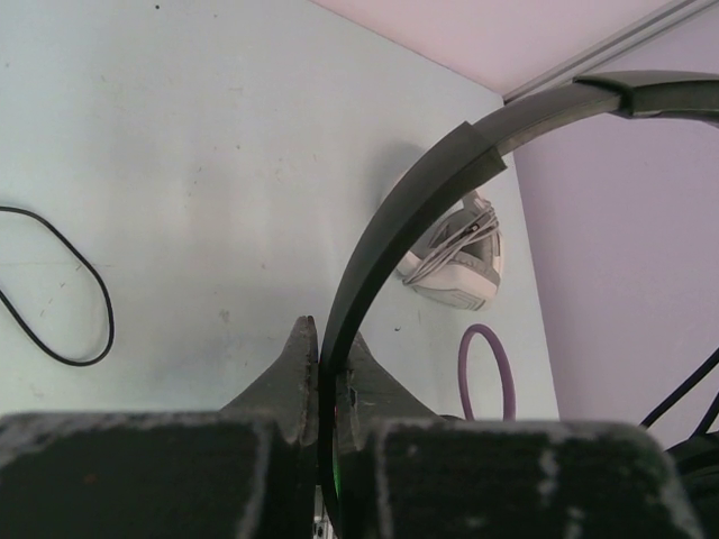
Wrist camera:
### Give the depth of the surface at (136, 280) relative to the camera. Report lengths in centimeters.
42.4 cm

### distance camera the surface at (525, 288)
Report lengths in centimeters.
85.4 cm

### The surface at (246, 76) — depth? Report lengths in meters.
0.555 m

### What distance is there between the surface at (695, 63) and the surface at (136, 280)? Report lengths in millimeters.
851 mm

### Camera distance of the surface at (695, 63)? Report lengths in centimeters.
75.5 cm

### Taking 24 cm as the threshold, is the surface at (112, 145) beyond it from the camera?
yes

